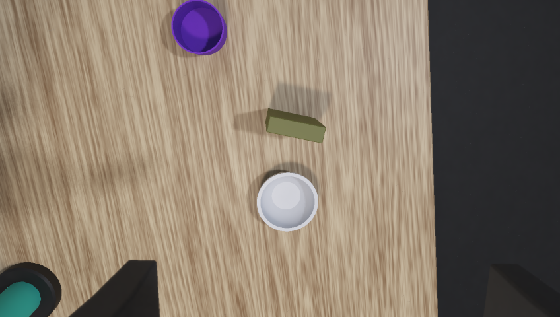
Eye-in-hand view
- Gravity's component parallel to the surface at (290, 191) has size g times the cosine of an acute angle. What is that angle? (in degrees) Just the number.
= 90
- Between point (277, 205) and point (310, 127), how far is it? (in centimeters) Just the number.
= 16.2
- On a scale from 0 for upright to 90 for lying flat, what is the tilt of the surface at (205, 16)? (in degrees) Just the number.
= 90
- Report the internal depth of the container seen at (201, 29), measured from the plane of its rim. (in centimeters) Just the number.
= 4.7
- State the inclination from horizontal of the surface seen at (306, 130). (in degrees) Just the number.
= 0
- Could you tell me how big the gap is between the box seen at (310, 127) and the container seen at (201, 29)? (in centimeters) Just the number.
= 10.0
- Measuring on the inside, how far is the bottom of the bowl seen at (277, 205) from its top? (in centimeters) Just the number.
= 3.0
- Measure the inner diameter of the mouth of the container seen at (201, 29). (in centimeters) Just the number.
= 5.8
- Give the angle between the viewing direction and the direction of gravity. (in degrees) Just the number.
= 13
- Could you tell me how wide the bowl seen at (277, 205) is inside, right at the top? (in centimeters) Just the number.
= 7.4
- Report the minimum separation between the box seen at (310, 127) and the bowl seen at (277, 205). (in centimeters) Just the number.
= 5.6
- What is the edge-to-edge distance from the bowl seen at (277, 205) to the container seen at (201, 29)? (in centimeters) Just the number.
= 17.8
